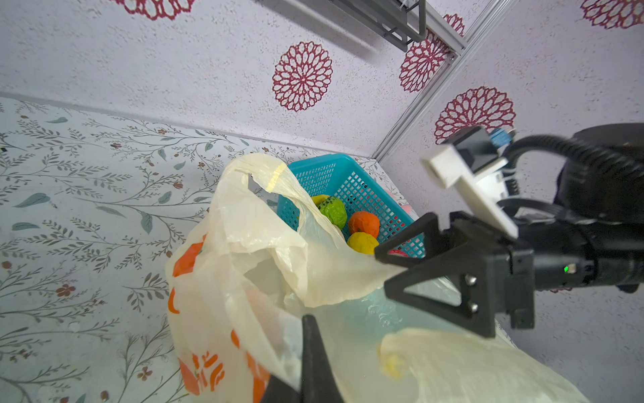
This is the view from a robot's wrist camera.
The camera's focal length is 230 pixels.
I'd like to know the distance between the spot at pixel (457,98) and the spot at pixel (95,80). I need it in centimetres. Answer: I'd say 95.1 centimetres.
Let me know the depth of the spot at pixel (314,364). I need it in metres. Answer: The camera is 0.067 metres from the spot at pixel (314,364).
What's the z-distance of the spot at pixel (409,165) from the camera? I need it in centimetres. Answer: Depth: 86.4 centimetres.
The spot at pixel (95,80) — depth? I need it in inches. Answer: 16.8 inches from the camera.
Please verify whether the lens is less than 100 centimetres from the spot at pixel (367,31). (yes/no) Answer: Yes.
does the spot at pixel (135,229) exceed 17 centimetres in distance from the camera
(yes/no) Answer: Yes.
